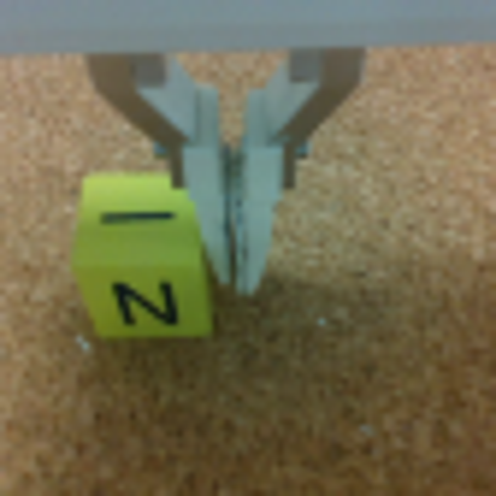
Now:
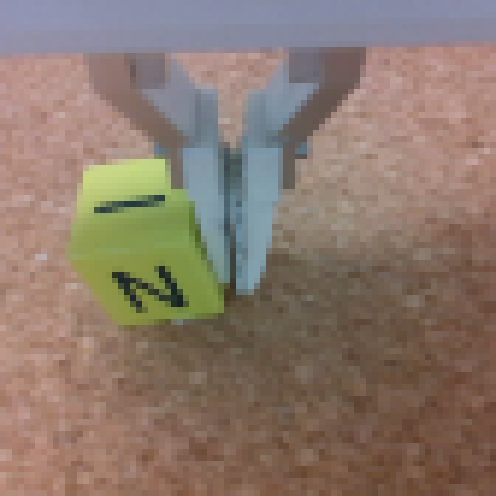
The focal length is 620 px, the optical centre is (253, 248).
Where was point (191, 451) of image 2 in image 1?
out of view
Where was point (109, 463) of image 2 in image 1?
out of view
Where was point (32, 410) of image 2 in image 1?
out of view
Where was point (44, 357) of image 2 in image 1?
out of view
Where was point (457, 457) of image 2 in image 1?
out of view
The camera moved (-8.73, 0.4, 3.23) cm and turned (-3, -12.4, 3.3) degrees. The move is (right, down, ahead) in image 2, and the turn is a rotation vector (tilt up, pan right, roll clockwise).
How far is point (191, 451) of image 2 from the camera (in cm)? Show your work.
In image 1: out of view, so can't triangulate
Depth ≈ 16.0 cm
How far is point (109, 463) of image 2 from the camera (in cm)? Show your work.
In image 1: out of view, so can't triangulate
Depth ≈ 16.2 cm
